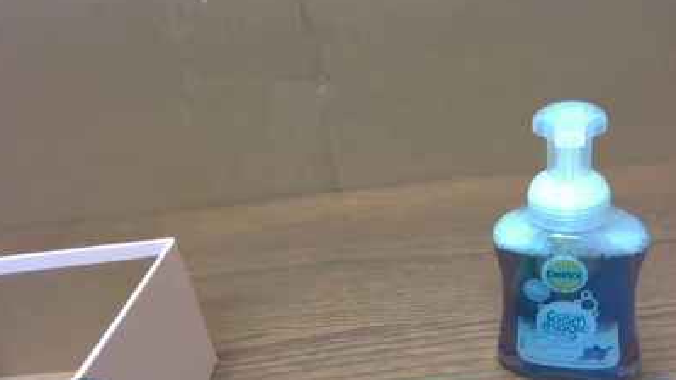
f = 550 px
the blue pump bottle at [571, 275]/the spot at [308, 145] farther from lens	The spot at [308, 145].
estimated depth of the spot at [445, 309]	16.2 inches.
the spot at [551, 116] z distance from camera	10.5 inches.
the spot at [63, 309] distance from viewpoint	15.5 inches.
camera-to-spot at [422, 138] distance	23.6 inches.
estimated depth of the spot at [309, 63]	22.9 inches.
